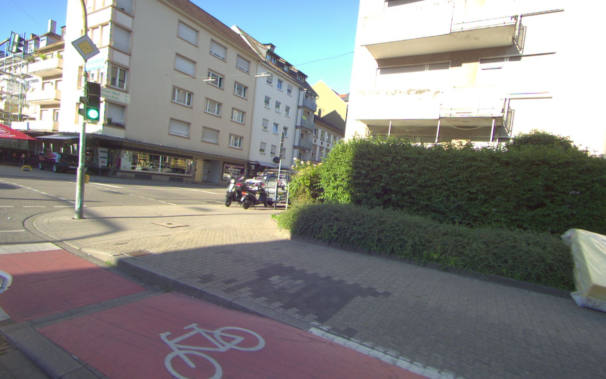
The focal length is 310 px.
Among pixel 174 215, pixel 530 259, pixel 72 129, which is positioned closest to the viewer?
pixel 530 259

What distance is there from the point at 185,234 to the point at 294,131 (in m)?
39.2

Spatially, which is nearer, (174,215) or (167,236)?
(167,236)

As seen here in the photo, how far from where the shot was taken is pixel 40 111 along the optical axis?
32722mm

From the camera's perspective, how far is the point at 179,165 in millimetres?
29941

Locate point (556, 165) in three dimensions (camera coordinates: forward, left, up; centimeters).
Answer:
(669, -543, 68)

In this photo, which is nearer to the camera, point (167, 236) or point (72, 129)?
point (167, 236)

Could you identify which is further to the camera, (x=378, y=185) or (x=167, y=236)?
(x=378, y=185)

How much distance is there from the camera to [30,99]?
103 ft

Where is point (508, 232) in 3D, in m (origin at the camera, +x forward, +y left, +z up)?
(6.21, -4.08, -0.67)

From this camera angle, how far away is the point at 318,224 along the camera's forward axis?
23.3 ft

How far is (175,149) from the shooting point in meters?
27.8

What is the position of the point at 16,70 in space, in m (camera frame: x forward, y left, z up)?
(36.84, 34.05, 14.52)

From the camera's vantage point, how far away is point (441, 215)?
7.86 m

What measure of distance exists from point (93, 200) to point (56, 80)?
2840 centimetres

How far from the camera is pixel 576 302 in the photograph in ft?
14.4

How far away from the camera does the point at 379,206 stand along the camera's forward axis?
8724 millimetres

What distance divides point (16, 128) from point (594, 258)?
3965 centimetres

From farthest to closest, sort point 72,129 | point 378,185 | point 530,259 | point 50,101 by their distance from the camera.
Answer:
point 50,101 → point 72,129 → point 378,185 → point 530,259

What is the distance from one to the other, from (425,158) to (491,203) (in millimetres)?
1897

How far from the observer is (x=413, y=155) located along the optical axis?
8.48 metres

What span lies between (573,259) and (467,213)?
2.79 metres

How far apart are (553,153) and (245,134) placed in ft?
106
